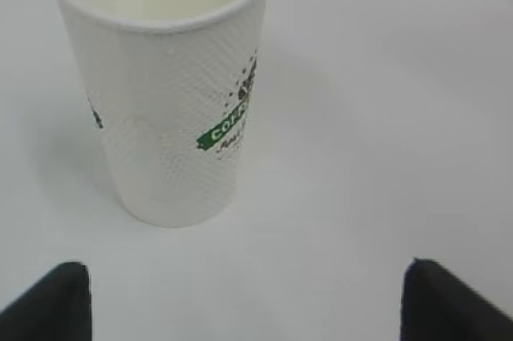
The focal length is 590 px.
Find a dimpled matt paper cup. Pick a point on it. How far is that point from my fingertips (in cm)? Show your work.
Where the fingertips would meet: at (249, 324), depth: about 12.0 cm
Dimpled matt paper cup: at (166, 61), depth: about 18.5 cm
Forward = object depth - fingertip depth = 18.5 - 12.0 = 6.5 cm
Right of the fingertips: about -2.5 cm
Down from the fingertips: about -6.3 cm
Straight-line distance = sqrt(forward^2 + right^2 + down^2) = sqrt(6.5^2 + (-2.5)^2 + (-6.3)^2) = 9.4 cm
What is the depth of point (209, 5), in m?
0.255
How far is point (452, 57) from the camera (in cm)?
36.6
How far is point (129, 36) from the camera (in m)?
0.178
